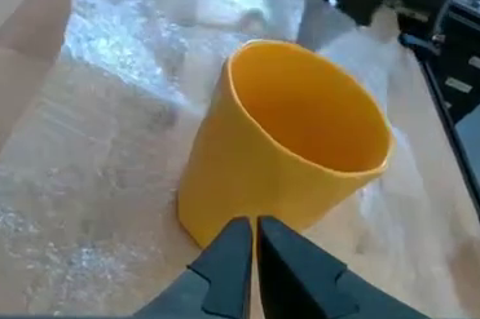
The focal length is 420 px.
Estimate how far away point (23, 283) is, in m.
0.193
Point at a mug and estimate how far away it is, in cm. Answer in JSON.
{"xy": [285, 151], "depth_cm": 16.4}
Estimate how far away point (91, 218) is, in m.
0.226
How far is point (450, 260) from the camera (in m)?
0.312
